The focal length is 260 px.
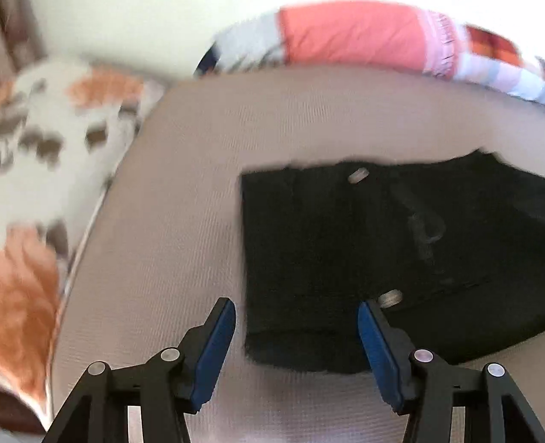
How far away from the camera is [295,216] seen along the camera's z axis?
7.18 inches

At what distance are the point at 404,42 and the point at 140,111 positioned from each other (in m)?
0.513

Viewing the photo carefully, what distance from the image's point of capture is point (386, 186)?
20.6cm

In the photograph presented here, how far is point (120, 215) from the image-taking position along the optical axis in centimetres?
27.1

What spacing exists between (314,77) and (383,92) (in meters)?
0.127

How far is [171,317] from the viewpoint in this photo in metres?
0.195

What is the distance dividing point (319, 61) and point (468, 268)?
47.3 centimetres

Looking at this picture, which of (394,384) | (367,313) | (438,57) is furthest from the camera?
(438,57)

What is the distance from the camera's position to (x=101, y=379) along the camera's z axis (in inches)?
2.30

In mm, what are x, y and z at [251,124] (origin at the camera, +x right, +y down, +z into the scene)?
(-29, -131, 341)

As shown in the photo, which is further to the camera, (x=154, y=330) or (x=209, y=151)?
(x=209, y=151)

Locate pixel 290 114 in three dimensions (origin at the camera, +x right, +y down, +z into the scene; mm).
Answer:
(24, -150, 347)

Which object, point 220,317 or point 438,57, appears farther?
point 438,57

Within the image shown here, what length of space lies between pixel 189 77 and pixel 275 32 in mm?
263

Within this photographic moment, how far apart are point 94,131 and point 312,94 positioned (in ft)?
1.108

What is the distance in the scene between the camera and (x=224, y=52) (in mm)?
472

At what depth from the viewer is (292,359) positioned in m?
0.130

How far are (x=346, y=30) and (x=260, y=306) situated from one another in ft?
1.679

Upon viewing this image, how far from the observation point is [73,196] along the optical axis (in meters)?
0.253

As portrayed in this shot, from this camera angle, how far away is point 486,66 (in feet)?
1.160

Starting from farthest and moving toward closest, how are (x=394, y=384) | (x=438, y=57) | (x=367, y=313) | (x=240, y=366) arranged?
(x=438, y=57) → (x=240, y=366) → (x=367, y=313) → (x=394, y=384)

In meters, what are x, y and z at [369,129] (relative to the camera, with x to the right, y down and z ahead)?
(0.125, -0.122, 0.314)

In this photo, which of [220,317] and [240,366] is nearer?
[220,317]
